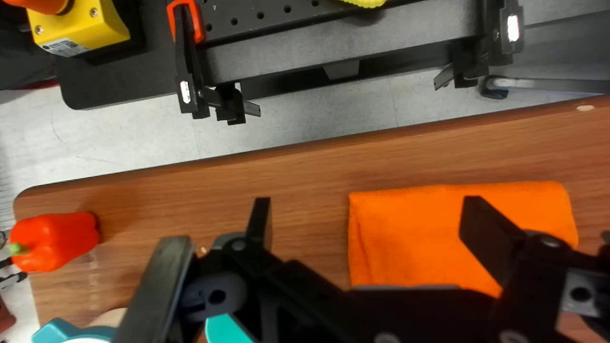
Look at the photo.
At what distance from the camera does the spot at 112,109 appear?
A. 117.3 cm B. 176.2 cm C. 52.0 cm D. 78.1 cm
A. 117.3 cm
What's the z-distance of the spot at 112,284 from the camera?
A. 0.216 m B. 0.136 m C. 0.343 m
C. 0.343 m
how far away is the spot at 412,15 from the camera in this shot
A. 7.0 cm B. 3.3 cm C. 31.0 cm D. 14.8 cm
C. 31.0 cm
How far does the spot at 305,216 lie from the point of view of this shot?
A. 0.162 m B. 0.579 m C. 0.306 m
C. 0.306 m
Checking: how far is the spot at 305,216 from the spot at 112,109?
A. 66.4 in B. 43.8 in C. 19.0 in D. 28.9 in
B. 43.8 in
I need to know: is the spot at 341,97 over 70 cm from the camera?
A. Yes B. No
A. Yes
